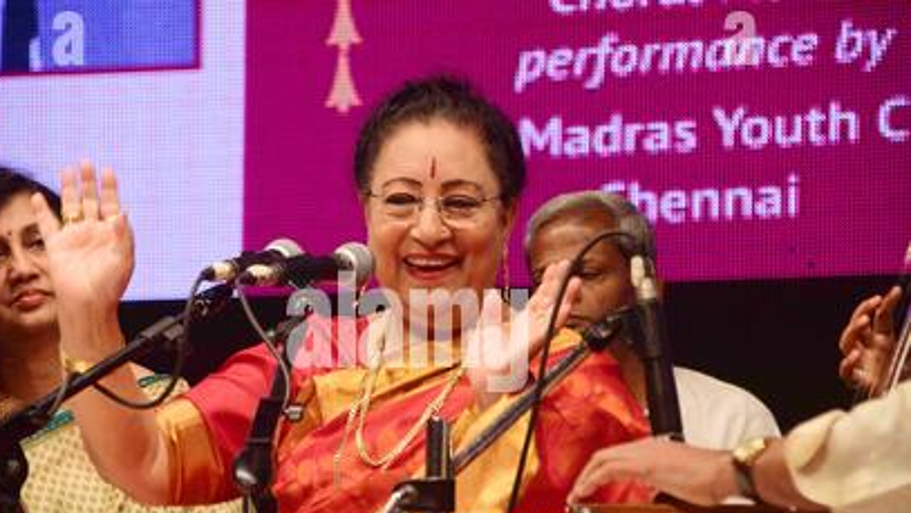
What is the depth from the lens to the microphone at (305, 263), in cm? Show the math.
Edges: (243, 270), (374, 266)
Actual span across the line of sight ≈ 21.2 cm
Apparent span = √((374 - 243)² + (270 - 266)²) = 131 px
Focal length ≈ 3590 px
Depth = focal length × actual span / apparent span = 3590 × 21.2 / 131 = 581.0 cm
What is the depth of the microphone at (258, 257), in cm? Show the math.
Edges: (202, 278), (298, 243)
Actual span across the line of sight ≈ 16.2 cm
Apparent span = √((298 - 202)² + (278 - 243)²) = 102 px
Depth = focal length × actual span / apparent span = 3590 × 16.2 / 102 = 570.2 cm
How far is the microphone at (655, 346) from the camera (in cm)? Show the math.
Edges: (636, 254), (669, 438)
Actual span across the line of sight ≈ 29.6 cm
Apparent span = √((669 - 636)² + (438 - 254)²) = 187 px
Depth = focal length × actual span / apparent span = 3590 × 29.6 / 187 = 568.3 cm
